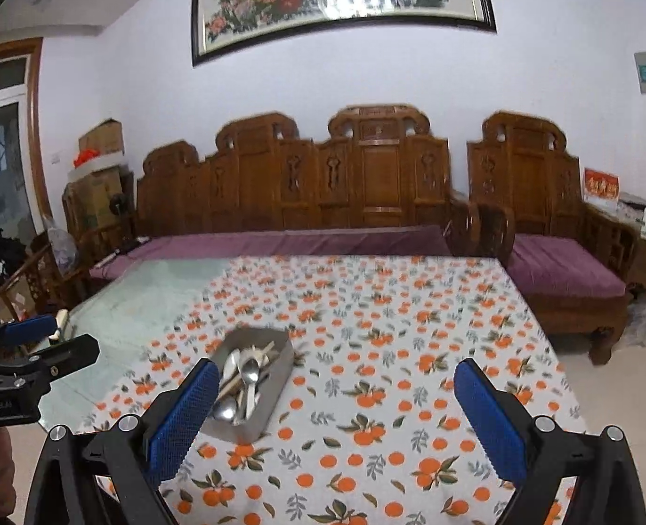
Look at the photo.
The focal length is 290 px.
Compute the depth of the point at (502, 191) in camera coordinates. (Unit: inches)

I'd estimate 49.6 in.

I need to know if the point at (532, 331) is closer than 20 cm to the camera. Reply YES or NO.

NO

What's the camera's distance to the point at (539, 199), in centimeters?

Roughly 119.3 cm from the viewpoint.

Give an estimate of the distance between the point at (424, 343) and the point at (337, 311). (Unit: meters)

The distance is about 0.204 m.

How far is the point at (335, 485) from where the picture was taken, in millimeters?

Approximately 275 mm.

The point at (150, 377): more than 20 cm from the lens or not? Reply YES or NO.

YES

